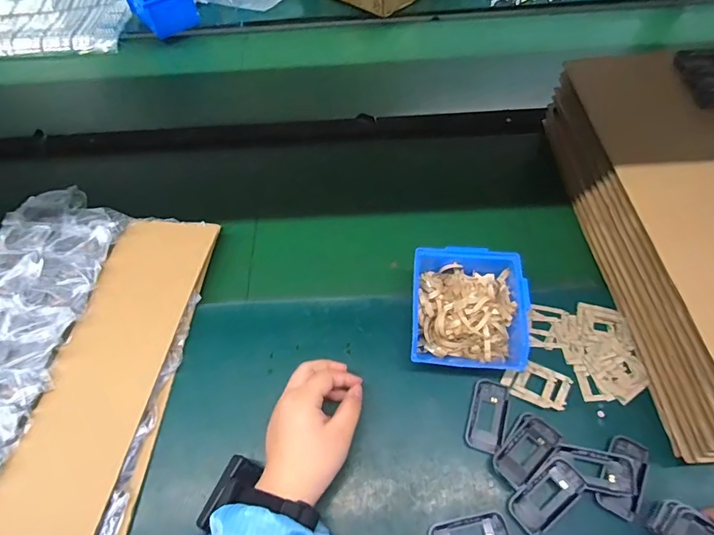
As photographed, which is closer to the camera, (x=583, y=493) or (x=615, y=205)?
(x=583, y=493)

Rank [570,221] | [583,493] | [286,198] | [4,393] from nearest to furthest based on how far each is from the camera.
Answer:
[583,493], [4,393], [570,221], [286,198]

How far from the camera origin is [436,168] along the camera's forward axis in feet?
2.62

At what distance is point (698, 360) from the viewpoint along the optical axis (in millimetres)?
403

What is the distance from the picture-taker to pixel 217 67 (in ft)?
2.81

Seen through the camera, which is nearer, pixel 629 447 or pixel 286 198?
pixel 629 447

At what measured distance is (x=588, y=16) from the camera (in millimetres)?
925

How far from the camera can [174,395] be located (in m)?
0.49

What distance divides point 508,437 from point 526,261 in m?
0.25

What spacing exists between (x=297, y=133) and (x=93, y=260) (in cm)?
39.5

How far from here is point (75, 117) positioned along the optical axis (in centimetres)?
102.1

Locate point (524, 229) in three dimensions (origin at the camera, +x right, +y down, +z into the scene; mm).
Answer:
(236, -53, 621)

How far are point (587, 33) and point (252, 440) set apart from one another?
102.1 centimetres

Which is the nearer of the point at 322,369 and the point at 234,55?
the point at 322,369

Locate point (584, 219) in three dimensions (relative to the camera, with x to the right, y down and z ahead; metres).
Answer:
(0.309, -0.065, 0.599)

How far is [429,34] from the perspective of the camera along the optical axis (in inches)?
37.45

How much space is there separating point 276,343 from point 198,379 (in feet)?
0.32

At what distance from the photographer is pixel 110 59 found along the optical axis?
0.88 metres

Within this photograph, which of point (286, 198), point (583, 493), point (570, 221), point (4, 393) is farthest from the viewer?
point (286, 198)

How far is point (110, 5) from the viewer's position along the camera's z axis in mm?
969

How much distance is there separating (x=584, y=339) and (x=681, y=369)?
0.10 m

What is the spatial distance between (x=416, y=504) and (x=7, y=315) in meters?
0.53

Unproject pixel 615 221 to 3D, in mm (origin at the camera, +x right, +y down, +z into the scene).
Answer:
(308, -54, 524)
